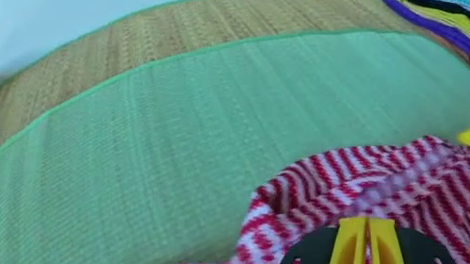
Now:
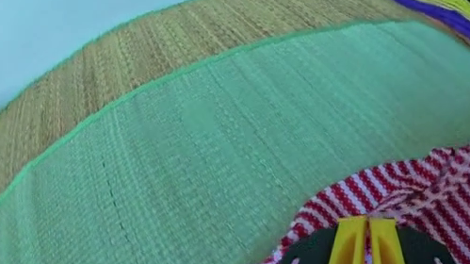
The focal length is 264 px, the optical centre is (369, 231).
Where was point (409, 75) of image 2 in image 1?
[401, 78]
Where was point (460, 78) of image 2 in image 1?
[451, 86]
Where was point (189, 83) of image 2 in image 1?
[200, 62]
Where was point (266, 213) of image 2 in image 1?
[245, 170]
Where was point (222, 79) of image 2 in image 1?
[229, 62]
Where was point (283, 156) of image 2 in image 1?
[271, 128]
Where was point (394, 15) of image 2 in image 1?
[397, 27]
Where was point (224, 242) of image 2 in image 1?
[203, 190]
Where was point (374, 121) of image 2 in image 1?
[360, 110]
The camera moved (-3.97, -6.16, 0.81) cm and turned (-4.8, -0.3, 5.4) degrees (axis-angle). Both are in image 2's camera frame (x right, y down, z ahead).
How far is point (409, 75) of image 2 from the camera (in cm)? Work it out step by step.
Same point in image 1: (401, 78)
Lens distortion: too large to triangulate
Depth: about 45.3 cm
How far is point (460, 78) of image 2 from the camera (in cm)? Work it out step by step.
Same point in image 1: (451, 86)
Lens distortion: too large to triangulate
Depth: about 50.6 cm
